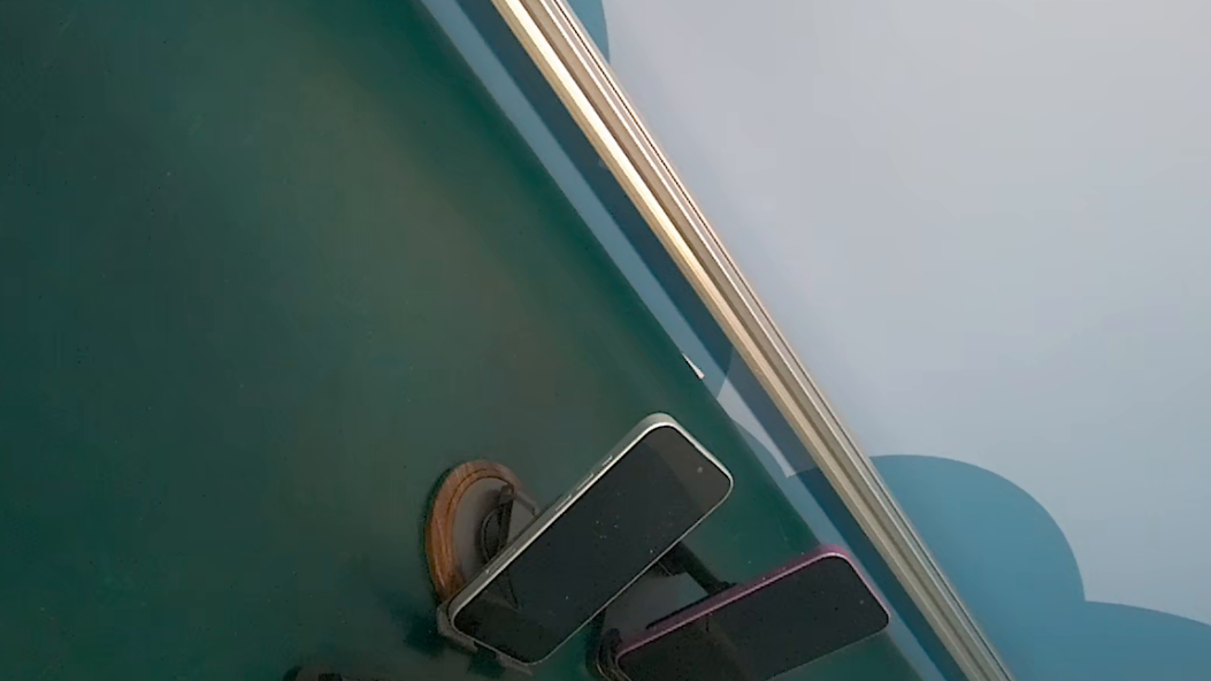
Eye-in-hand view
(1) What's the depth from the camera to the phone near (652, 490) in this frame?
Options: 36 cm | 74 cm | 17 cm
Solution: 36 cm
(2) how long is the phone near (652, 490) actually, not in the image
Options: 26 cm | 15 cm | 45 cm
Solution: 15 cm
